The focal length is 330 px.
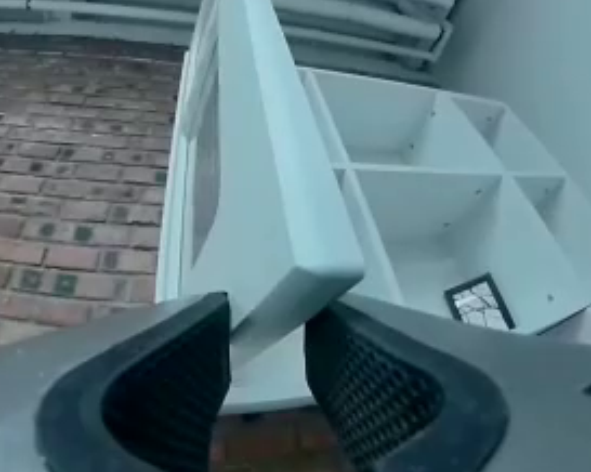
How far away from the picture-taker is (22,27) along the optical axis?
0.890 meters

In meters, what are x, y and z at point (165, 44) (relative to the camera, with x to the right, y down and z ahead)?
(-0.535, -0.763, 1.109)

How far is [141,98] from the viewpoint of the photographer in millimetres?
897

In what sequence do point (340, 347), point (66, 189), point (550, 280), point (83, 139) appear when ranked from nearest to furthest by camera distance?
point (340, 347) → point (550, 280) → point (66, 189) → point (83, 139)

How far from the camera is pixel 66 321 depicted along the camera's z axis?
0.542m

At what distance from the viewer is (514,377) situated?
62 millimetres

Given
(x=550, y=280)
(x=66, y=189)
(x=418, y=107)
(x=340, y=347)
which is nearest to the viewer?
(x=340, y=347)

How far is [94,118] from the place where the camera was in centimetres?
79.8

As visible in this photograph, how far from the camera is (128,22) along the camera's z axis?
1037 mm

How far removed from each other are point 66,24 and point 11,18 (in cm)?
26.4

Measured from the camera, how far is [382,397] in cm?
8.3

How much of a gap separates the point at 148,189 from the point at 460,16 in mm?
1677

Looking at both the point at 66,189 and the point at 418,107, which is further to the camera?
the point at 418,107

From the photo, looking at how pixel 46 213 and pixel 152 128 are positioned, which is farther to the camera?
pixel 152 128

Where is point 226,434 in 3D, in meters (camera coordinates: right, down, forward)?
(-0.109, 0.343, 0.546)

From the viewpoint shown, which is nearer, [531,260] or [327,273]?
[327,273]

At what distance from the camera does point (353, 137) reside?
0.885 meters

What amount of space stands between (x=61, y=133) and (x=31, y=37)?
64.9 cm

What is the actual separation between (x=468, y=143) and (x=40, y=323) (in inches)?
39.54

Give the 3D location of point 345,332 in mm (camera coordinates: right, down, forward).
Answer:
(14, 28, 97)

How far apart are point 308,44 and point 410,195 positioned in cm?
103.9

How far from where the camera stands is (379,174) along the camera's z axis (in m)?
0.561

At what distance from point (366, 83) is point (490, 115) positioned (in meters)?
0.486
